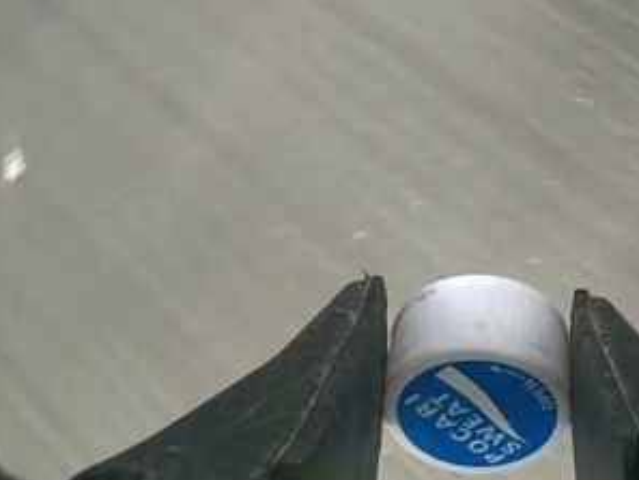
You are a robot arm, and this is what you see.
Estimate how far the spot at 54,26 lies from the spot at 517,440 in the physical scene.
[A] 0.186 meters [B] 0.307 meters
[B] 0.307 meters
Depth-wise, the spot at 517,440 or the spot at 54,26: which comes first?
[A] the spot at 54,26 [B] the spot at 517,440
[B] the spot at 517,440
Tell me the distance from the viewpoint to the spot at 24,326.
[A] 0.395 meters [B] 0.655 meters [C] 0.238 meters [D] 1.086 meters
[A] 0.395 meters
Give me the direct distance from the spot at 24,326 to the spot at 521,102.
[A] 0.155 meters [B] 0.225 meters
[B] 0.225 meters
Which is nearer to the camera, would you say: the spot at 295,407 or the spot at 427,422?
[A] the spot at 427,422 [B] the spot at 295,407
[B] the spot at 295,407
